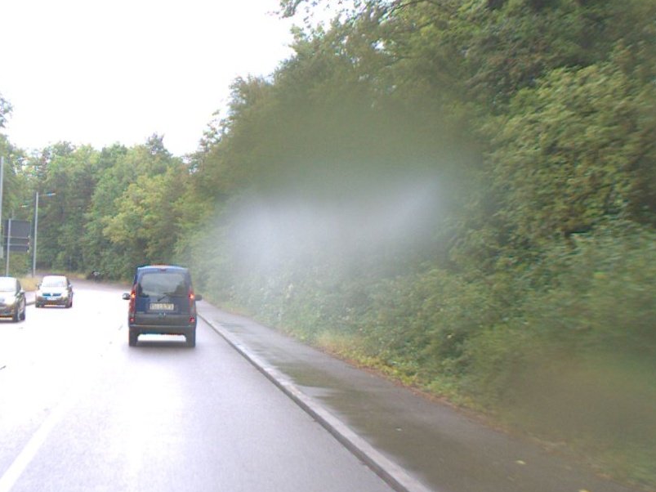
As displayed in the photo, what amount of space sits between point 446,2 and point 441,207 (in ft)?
20.9

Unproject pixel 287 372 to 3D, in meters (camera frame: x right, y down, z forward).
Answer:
(-0.65, 1.96, 21.42)

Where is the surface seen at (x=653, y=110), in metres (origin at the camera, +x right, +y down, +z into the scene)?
(3.59, -1.42, 15.04)

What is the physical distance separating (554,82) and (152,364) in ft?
31.5

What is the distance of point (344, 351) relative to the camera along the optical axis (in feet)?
89.1

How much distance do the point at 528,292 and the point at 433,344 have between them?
3.07m

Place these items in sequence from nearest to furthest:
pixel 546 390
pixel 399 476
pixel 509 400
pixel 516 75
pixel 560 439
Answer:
pixel 399 476 → pixel 560 439 → pixel 546 390 → pixel 509 400 → pixel 516 75

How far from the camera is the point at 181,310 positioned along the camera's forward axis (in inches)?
1187

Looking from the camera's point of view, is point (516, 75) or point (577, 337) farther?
point (516, 75)

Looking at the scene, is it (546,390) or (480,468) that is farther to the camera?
(546,390)

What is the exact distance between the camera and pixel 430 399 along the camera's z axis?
17291mm

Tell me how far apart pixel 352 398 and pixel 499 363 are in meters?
1.98

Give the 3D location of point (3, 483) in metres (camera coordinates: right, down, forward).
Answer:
(-2.47, 1.73, 9.84)

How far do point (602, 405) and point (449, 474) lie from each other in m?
2.18

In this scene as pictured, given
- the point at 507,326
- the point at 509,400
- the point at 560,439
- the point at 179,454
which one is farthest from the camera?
the point at 507,326

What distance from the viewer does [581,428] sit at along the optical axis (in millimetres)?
13420

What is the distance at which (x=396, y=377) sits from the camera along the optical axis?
20.9m

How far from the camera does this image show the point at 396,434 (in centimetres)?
1309

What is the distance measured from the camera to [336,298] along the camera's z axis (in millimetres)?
32290

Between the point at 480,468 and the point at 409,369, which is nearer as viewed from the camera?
the point at 480,468

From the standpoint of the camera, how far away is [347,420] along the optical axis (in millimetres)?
13910

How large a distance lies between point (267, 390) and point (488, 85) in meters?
5.31

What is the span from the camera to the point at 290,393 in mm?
18372
